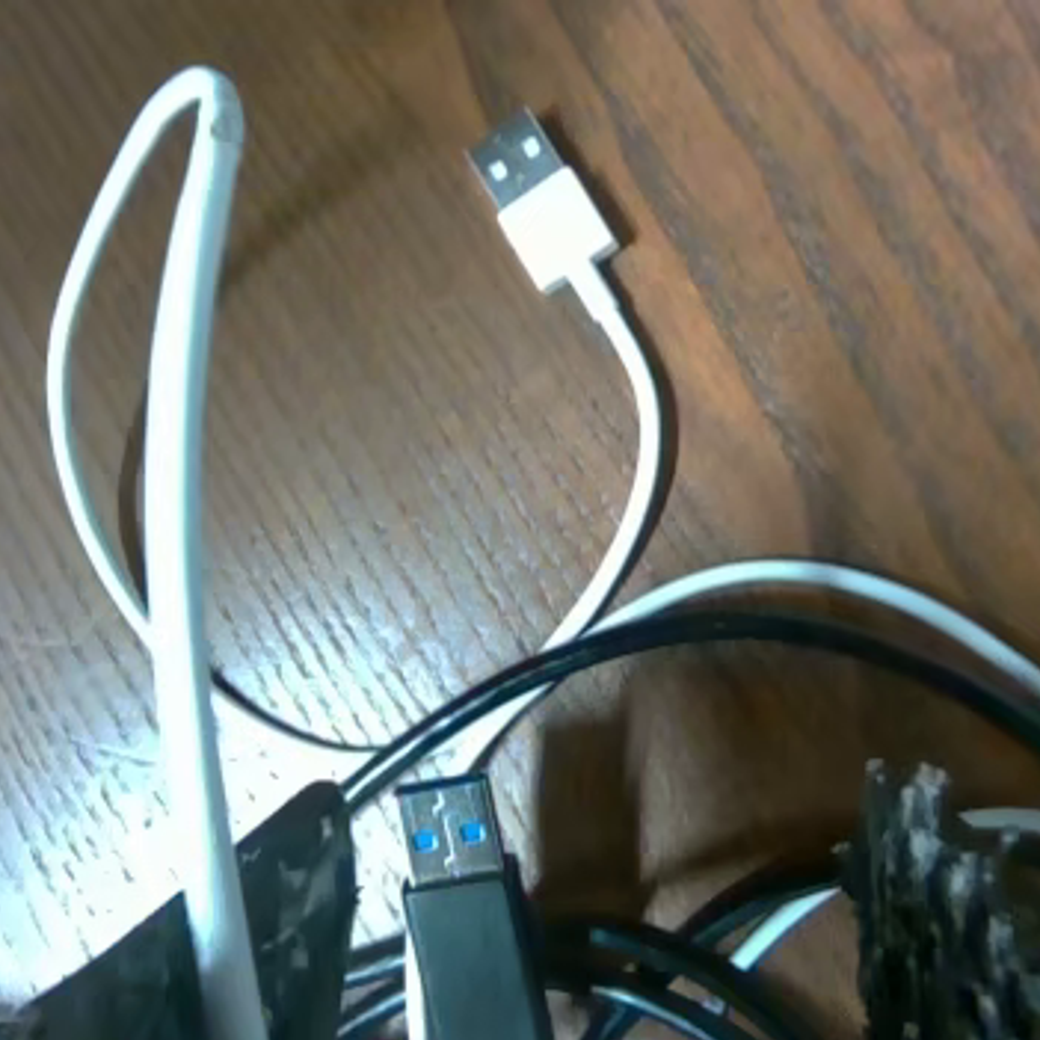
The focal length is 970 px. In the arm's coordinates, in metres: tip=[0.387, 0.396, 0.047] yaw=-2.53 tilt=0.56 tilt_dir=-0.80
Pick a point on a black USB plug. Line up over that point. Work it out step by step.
Black USB plug: pixel (463, 899)
Going straight down, the gripper lands at: (615, 801)
Error right in the picture: about -0.017 m
Error up in the picture: about -0.008 m
Picture right, in the arm's axes = (cos(yaw), sin(yaw)) = (cos(-2.53), sin(-2.53)) = (-0.819, -0.574)
Picture up, in the arm's axes = (-sin(yaw), cos(yaw)) = (0.574, -0.819)
Move = error right * picture right + error up * picture up = -0.017 * (-0.819, -0.574) + (-0.008) * (0.574, -0.819) = (0.009, 0.016) m
New position = tip + move = (0.387, 0.396) + (0.009, 0.016) = (0.396, 0.412) m
Distance to move = sqrt(0.009^2 + 0.016^2) = 0.018 m
Lined up to begin with (within 0.02 m)? 0.018 < 0.02, so yes
